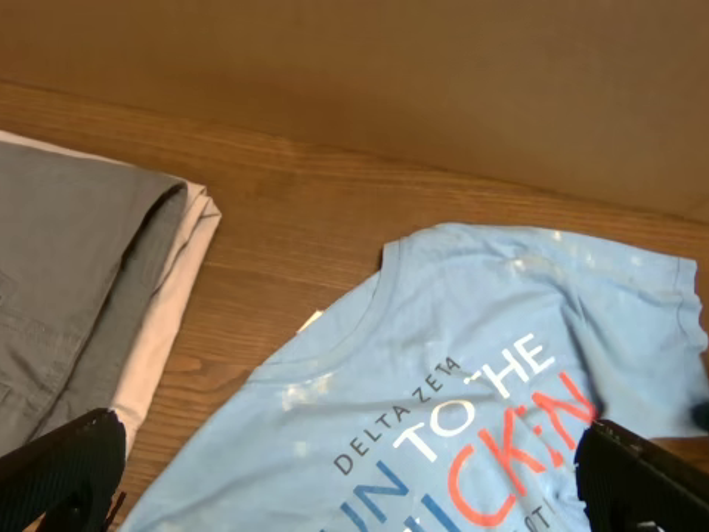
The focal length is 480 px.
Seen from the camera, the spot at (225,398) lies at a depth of 39.1 centimeters.
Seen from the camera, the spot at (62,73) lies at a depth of 48.5 centimeters.
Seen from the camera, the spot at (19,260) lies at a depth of 35.1 centimeters.
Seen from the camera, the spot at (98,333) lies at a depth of 35.6 centimeters.
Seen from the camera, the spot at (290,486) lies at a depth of 36.7 centimeters.
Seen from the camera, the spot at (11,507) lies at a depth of 6.5 centimeters.
